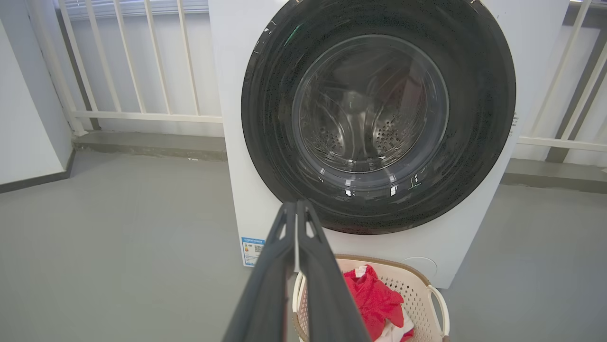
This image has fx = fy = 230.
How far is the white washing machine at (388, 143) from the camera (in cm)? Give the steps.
Real size ≈ 53.9 cm
Edges: (226, 143), (514, 143)
Apparent size = 514 - 226 = 288 px
Distance from the camera = focal length * real size / apparent size = 230 * 53.9 / 288 = 43.0 cm
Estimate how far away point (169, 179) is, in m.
1.112
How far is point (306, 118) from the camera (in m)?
0.463
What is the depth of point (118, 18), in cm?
104.3
